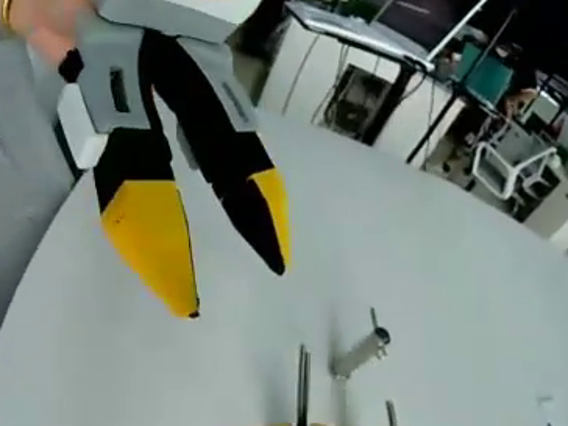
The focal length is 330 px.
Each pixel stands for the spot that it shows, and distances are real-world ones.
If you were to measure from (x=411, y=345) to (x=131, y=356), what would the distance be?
0.242 metres

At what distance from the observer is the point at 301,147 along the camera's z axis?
470mm

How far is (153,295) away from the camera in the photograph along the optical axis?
0.227 meters

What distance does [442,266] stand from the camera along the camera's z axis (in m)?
0.390

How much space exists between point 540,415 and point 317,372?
0.327m

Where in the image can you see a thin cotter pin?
(303,390)

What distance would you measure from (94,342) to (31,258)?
96 mm

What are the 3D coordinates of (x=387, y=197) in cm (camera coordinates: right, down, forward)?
(14.7, -2.6, 45.9)

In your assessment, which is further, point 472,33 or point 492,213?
point 472,33

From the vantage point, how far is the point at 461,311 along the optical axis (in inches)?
13.43

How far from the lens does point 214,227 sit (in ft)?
0.983

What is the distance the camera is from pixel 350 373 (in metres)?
0.221

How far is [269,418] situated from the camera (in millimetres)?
188

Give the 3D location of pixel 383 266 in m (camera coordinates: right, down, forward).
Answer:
(0.108, 0.055, 0.345)

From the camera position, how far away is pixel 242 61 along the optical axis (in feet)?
10.005

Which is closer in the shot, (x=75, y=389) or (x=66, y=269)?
(x=75, y=389)

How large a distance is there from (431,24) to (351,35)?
0.681 feet

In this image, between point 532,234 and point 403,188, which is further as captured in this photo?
point 532,234
